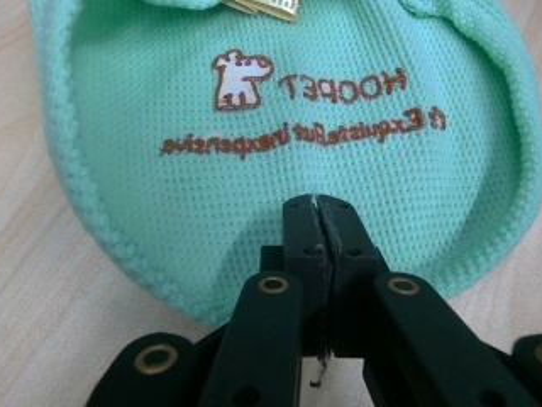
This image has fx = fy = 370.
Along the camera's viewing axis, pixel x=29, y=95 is twelve centimetres out.
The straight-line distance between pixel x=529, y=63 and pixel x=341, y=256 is eleven centimetres.
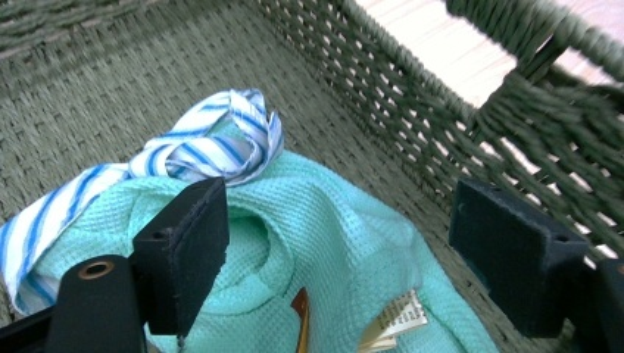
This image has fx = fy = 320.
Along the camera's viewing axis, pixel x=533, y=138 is eleven centimetres out.
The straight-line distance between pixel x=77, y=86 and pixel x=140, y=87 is four centimetres.
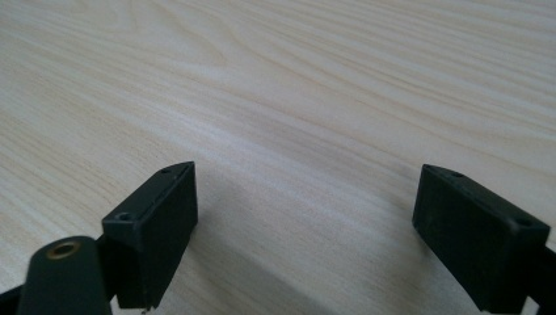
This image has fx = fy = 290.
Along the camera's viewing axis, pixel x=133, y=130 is twelve centimetres out.
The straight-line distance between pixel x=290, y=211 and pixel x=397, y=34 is twelve centimetres.
